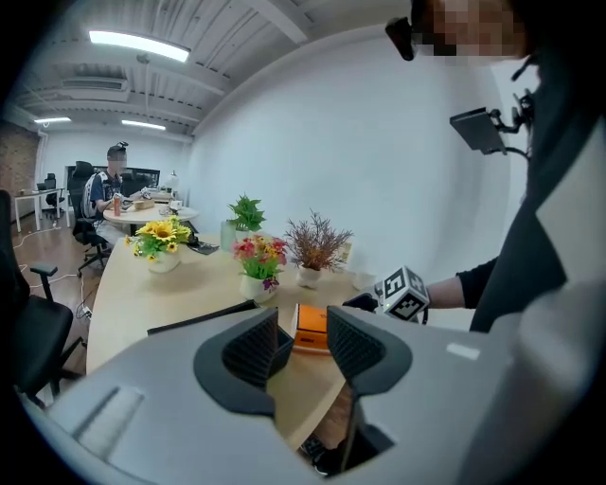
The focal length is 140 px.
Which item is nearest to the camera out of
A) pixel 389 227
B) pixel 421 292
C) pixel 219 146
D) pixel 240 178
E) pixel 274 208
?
pixel 421 292

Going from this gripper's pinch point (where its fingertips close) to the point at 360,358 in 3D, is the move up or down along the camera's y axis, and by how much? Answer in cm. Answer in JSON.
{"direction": "down", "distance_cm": 2.0}

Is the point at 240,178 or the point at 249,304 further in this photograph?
the point at 240,178

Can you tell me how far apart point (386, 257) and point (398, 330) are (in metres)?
0.737

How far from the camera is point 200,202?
8.137ft

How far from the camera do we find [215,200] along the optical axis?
202.7cm

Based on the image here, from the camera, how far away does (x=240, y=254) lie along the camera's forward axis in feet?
1.183

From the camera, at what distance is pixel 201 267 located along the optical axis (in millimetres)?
482

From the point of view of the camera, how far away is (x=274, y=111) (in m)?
1.156

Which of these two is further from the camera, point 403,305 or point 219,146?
point 219,146

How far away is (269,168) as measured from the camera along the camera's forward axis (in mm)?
1222

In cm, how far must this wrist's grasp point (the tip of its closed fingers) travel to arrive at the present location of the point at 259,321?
4.4

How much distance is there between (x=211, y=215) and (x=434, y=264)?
109.03 inches

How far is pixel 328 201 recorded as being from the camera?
889 millimetres

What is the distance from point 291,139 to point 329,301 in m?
1.218

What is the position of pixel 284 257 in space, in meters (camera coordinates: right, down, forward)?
(-0.053, 0.051, 0.416)

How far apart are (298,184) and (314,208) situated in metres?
0.247

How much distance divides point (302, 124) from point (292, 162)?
33.5 centimetres

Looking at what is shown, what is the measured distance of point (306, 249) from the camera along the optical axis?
1.682 ft

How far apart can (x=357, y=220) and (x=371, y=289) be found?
0.539m

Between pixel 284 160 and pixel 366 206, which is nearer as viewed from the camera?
pixel 366 206

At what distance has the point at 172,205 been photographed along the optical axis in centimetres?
117.4

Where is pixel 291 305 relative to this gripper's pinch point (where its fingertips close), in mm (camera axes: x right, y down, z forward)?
(-43, 153, 313)

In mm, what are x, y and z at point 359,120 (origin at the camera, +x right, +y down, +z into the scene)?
(357, -750, 709)

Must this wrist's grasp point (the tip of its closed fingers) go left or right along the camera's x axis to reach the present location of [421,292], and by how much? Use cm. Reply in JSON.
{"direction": "right", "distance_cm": 20.4}

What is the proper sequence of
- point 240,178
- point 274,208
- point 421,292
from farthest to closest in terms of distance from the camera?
1. point 240,178
2. point 274,208
3. point 421,292

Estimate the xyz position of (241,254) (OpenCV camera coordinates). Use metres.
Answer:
(-0.160, 0.039, 0.359)
